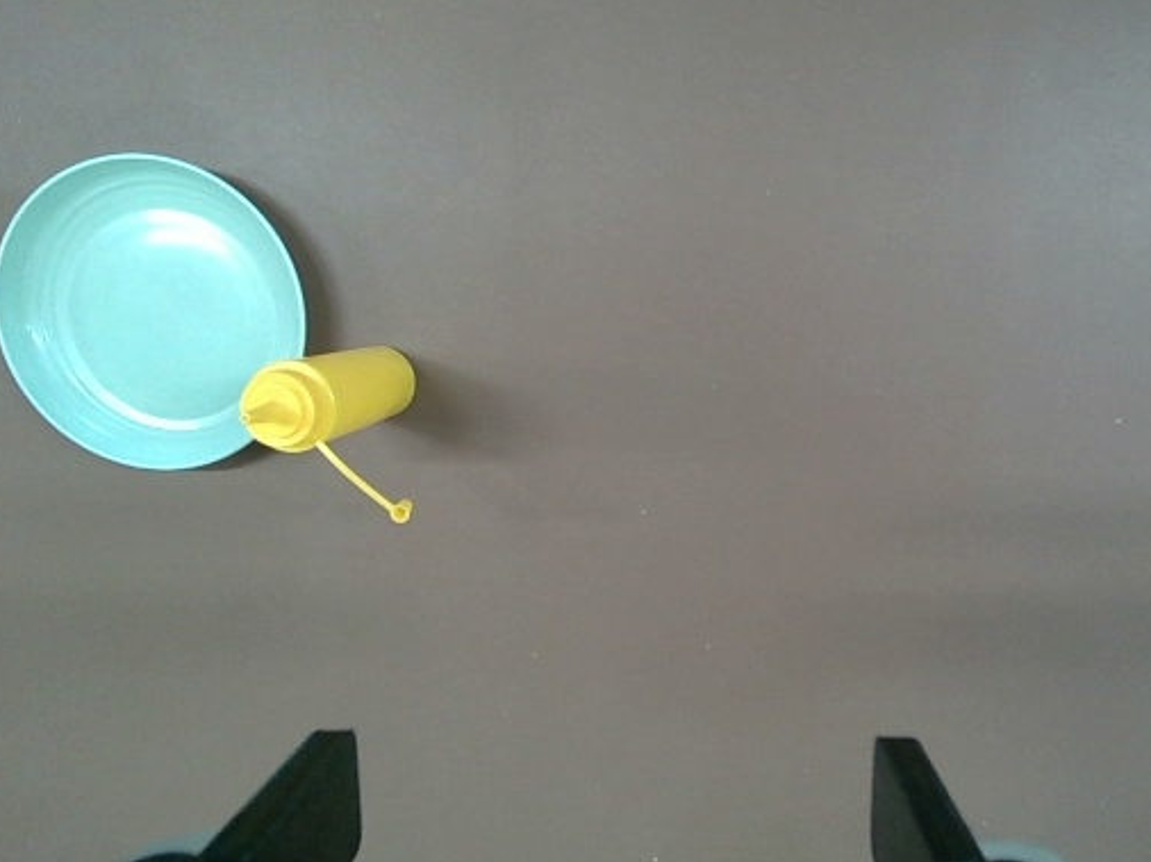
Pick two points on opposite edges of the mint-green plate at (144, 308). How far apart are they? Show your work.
Physical size ≈ 19.9 cm
Edges: (67, 435), (221, 180)
Size in the image = √((221 − 67)² + (435 − 180)²) = 298 px
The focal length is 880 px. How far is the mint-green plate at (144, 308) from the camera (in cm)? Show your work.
Depth = focal length × physical size / size in the image = 880 × 19.9 / 298 = 58.8 cm
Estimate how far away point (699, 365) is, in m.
0.579
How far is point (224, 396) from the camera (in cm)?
58.0
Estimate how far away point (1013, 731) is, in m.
0.618
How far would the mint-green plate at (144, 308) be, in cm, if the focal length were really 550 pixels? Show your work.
Depth = focal length × physical size / size in the image = 550 × 19.9 / 298 = 36.7 cm
